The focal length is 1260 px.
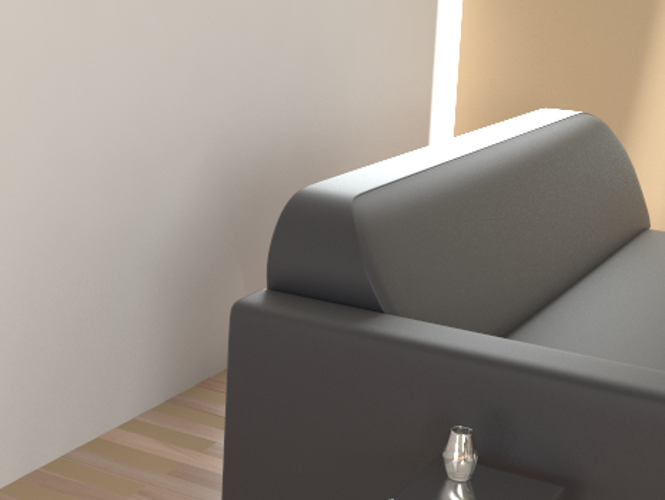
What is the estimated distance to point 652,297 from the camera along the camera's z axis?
3493mm

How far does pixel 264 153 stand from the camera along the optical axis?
13.5 feet

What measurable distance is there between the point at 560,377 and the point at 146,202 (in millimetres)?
1570

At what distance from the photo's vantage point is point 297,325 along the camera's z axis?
253 cm

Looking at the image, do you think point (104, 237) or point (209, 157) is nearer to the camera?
point (104, 237)

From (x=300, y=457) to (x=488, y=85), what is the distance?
10.8 feet

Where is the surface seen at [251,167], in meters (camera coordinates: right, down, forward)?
(-0.26, -0.27, 4.07)

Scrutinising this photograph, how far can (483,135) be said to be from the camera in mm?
3704

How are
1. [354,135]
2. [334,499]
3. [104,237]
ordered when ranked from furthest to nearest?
[354,135], [104,237], [334,499]

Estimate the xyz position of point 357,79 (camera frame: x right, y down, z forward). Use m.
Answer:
(0.09, -0.64, 4.69)

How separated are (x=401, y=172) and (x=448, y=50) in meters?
2.56

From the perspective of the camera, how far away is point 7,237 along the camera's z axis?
301cm

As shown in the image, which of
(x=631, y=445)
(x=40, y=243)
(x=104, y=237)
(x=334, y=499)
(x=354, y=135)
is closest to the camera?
(x=631, y=445)

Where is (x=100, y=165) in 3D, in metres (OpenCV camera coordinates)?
(-0.62, -0.22, 3.31)

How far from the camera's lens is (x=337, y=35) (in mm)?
4486

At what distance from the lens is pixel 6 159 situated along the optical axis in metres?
2.95

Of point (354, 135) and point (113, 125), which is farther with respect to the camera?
point (354, 135)

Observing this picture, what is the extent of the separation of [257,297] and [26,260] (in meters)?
0.76

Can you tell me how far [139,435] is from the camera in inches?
140

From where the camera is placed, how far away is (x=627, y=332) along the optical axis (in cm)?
317

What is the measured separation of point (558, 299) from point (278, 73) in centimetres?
126

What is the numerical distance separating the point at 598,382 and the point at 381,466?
0.46 metres

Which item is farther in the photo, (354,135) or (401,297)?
(354,135)
